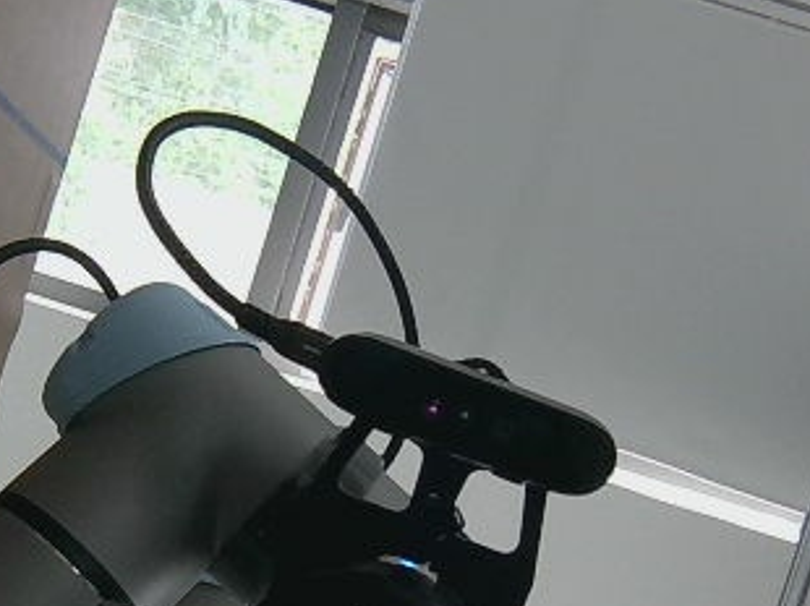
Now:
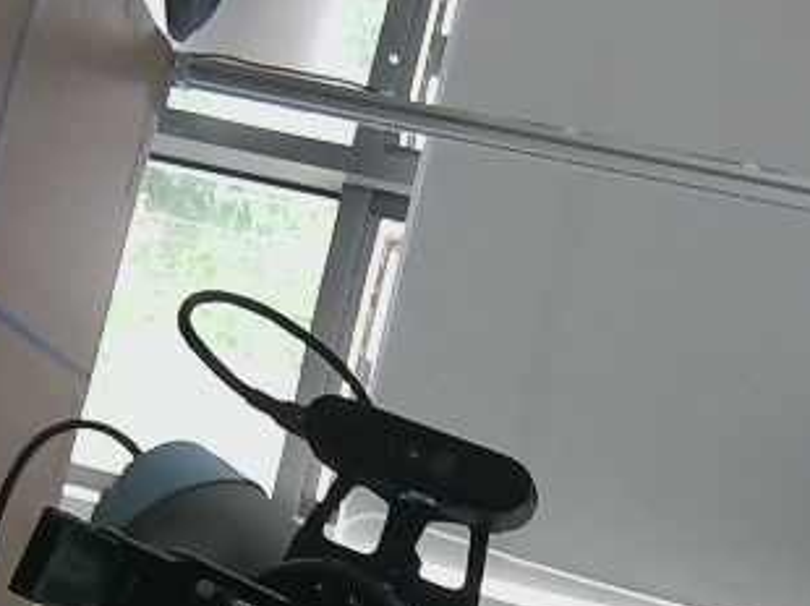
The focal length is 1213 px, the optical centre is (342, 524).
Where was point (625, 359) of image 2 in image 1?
[618, 203]
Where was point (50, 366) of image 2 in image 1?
[25, 143]
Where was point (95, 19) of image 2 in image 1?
out of view
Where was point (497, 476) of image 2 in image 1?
moved
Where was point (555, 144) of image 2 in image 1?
out of view
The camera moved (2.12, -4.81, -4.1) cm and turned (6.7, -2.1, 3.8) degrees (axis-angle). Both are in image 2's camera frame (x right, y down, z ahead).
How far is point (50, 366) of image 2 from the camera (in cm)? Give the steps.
Same point in image 1: (25, 143)
Lens distortion: small
Without the rotation = (25, 143) rotated by (-6.7, 2.1, -3.8) degrees = (61, 316)
Parallax in y = 316 - 366 = -50 px
Pixels from centre = 316 - 524 = -208 px
Depth = (focal length * move down - pixels from centre * move ahead) / parallax = (1213 * (-4.81) - (-208) * (-4.1)) / (-50) = (-5834.53 - 852.8) / (-50) = -6687.33 / (-50) = 133.7 cm
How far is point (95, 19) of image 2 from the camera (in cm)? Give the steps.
Same point in image 1: out of view, so can't triangulate
Depth: about 121.0 cm
